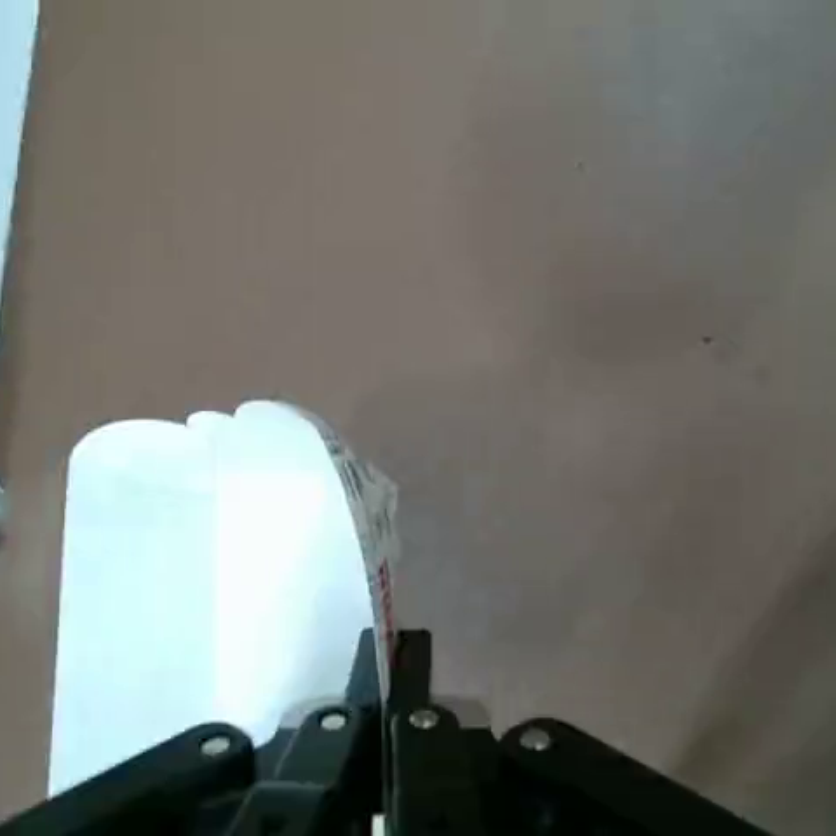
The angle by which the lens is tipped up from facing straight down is 26 degrees.
